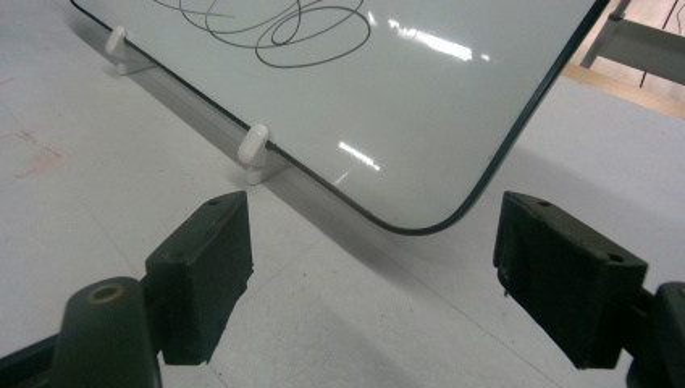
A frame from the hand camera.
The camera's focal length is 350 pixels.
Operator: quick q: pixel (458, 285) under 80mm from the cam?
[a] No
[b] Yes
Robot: [a] No
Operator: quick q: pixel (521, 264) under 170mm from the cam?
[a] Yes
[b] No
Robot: [a] Yes
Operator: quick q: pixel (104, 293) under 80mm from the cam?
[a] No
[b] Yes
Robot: [b] Yes
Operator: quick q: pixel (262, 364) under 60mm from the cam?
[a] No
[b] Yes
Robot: [a] No
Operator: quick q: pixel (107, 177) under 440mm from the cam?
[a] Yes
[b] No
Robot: [a] Yes
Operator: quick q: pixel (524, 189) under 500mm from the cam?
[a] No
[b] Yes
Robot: [b] Yes
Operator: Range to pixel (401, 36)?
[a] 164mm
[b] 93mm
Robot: [a] 164mm
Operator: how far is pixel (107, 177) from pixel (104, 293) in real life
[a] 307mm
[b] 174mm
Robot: [b] 174mm
